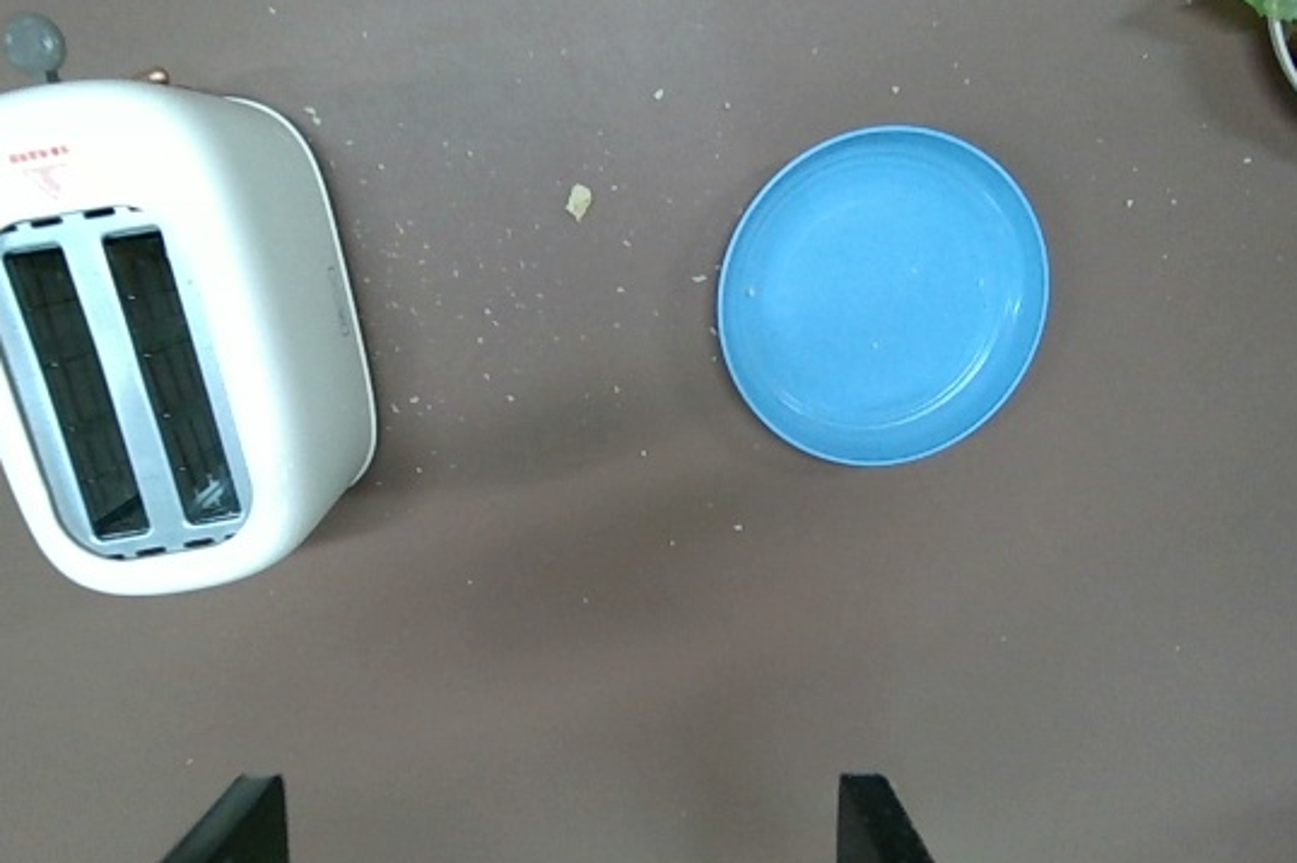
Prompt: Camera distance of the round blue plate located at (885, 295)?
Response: Roughly 566 mm

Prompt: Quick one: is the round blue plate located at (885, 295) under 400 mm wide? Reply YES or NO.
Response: YES

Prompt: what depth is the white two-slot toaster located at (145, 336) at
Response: Roughly 414 mm

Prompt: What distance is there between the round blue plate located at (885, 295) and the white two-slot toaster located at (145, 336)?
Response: Roughly 404 mm

